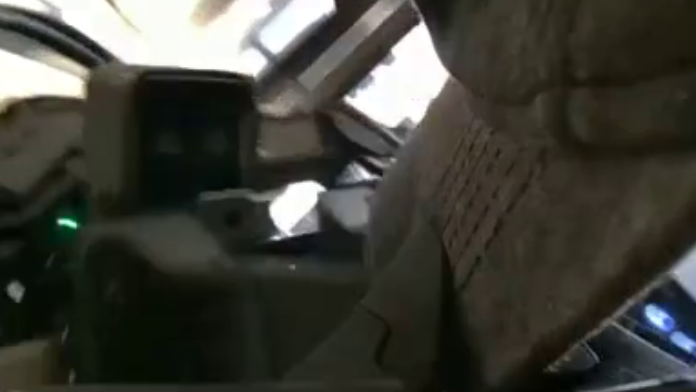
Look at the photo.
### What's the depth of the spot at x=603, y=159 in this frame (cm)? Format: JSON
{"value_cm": 6.5}

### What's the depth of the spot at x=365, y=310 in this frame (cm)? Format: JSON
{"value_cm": 7.3}

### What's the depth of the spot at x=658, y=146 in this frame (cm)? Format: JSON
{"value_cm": 5.8}

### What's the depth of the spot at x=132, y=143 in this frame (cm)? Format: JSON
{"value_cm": 21.2}

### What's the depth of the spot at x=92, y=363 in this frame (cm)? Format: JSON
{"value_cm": 15.3}

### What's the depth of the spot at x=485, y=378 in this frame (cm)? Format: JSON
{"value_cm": 7.6}

